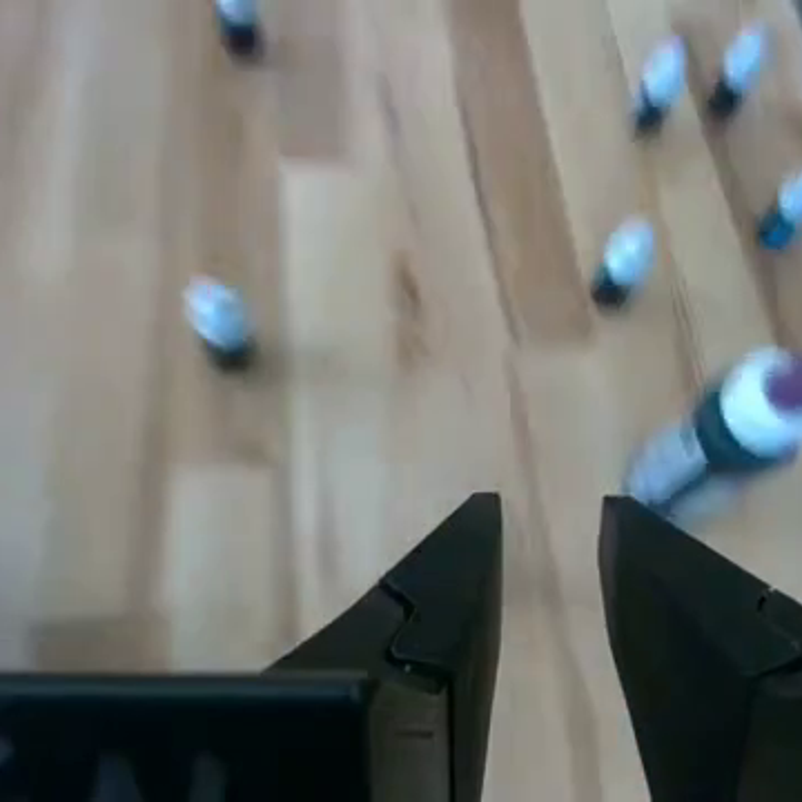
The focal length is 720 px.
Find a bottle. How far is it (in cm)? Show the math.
Pixel: (751, 424)
Edge pixels: (709, 389), (775, 467)
Apparent span = sqrt((775 - 709)^2 + (467 - 389)^2) = 102 px
Real span: about 3.2 cm
Distance from the camera = focal length * real span / apparent span = 720 * 3.2 / 102 = 22.6 cm
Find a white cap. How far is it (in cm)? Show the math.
Pixel: (629, 259)
Edge pixels: (629, 219), (629, 286)
Apparent span = 286 - 219 = 67 px
Real span: about 2.9 cm
Distance from the camera = focal length * real span / apparent span = 720 * 2.9 / 67 = 31.2 cm
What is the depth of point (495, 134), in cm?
37.6
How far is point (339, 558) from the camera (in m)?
0.272
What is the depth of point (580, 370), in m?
0.326
